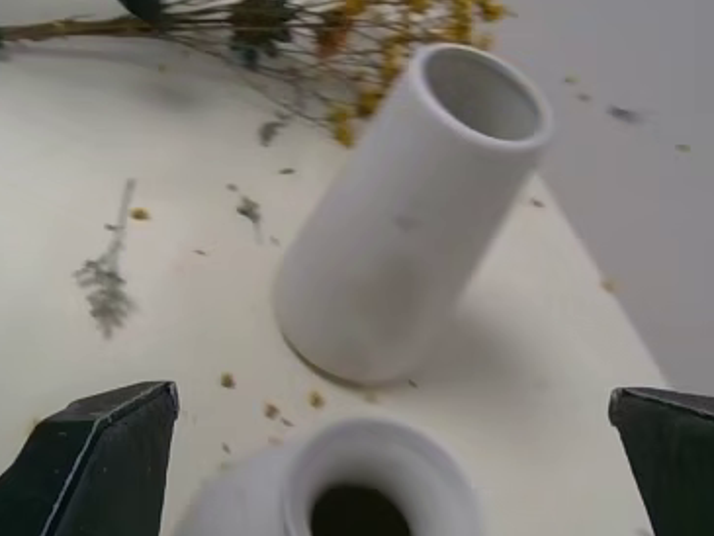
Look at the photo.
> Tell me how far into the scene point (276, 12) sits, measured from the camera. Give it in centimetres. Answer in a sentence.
From the lens, point (276, 12) is about 46.0 centimetres away.
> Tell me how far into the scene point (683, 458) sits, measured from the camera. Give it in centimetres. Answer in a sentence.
From the lens, point (683, 458) is about 8.7 centimetres away.
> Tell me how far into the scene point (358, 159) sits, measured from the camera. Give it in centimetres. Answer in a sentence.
From the lens, point (358, 159) is about 30.4 centimetres away.
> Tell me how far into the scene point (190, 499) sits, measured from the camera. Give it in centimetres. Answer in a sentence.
From the lens, point (190, 499) is about 29.5 centimetres away.
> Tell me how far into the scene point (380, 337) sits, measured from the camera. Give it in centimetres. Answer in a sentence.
From the lens, point (380, 337) is about 33.2 centimetres away.
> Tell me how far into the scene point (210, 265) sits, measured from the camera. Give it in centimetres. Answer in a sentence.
From the lens, point (210, 265) is about 37.1 centimetres away.
